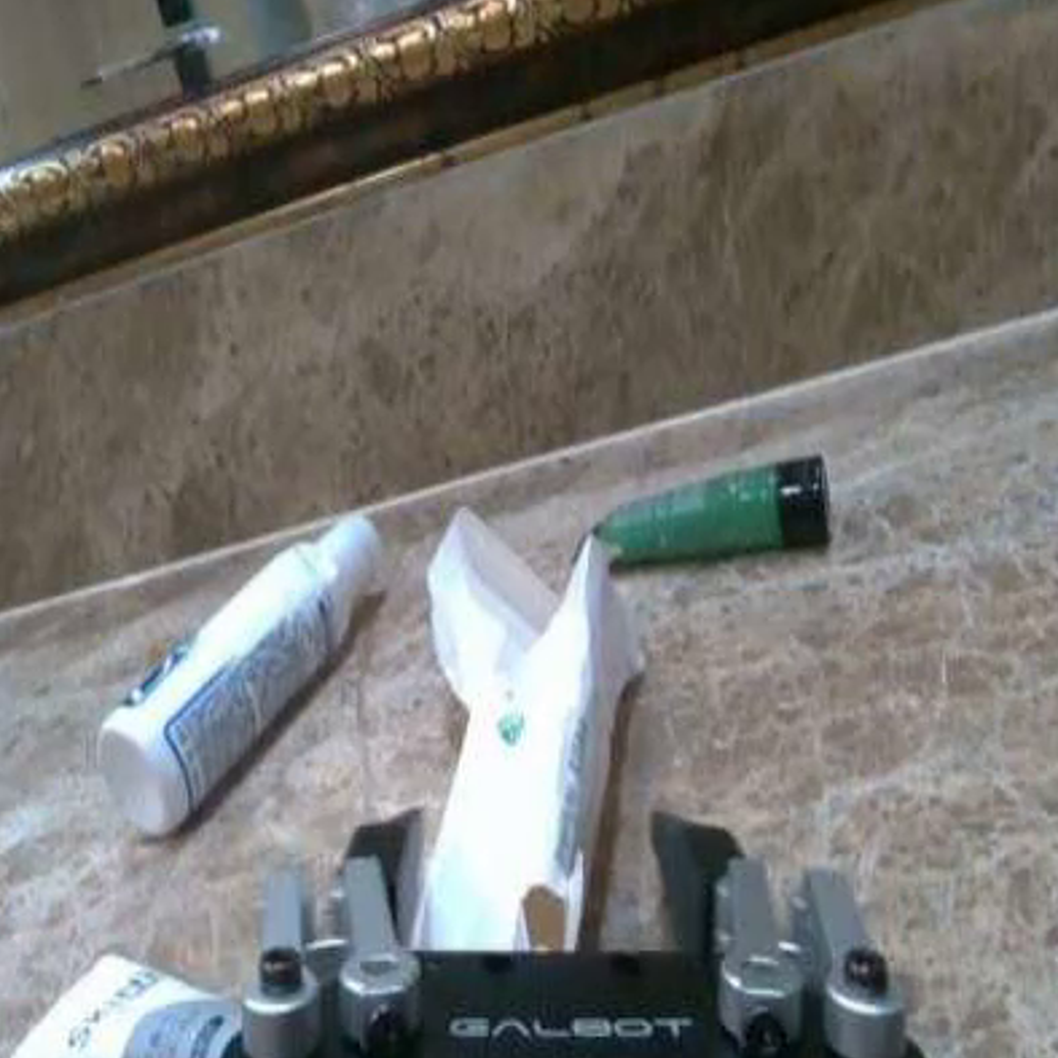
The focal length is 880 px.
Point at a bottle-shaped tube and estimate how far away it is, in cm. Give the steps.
Location: (232, 672)
Edge pixels: (117, 798), (381, 534)
Span in pixels = √((381 - 117)² + (798 - 534)²) = 373 px
Physical span ≈ 14.1 cm
Depth = focal length × physical span / span in pixels = 880 × 14.1 / 373 = 33.3 cm
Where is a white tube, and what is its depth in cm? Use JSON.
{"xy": [127, 1032], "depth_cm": 22.0}
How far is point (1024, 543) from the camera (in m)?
0.303
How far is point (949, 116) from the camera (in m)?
0.415
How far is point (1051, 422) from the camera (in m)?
0.361
